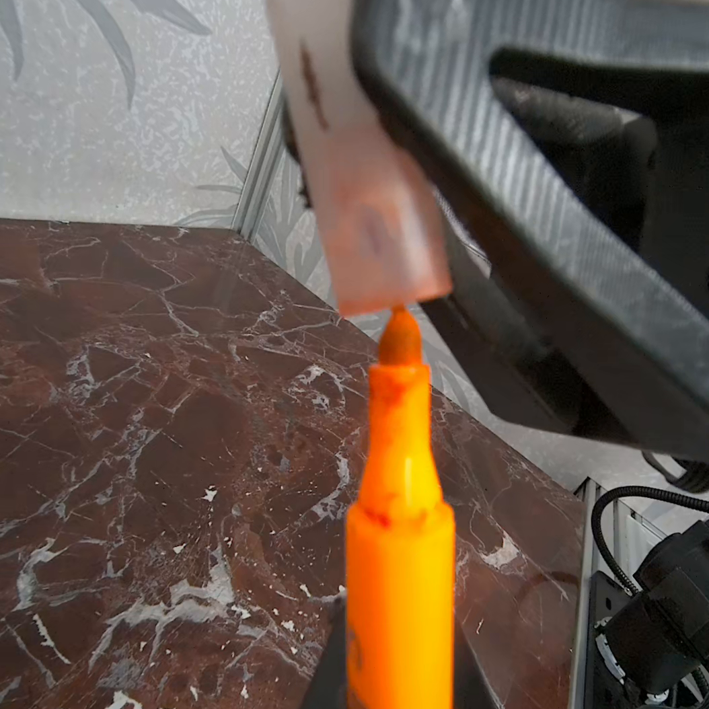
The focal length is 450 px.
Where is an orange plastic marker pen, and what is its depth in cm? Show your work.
Location: (401, 543)
Endpoints: (346, 545), (455, 545)
Span in pixels = 455 - 346 = 109 px
Real span ≈ 1.5 cm
Depth = focal length * real span / span in pixels = 450 * 1.5 / 109 = 6.2 cm
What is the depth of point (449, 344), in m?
0.091
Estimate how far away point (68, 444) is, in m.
0.321
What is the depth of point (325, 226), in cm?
5.7
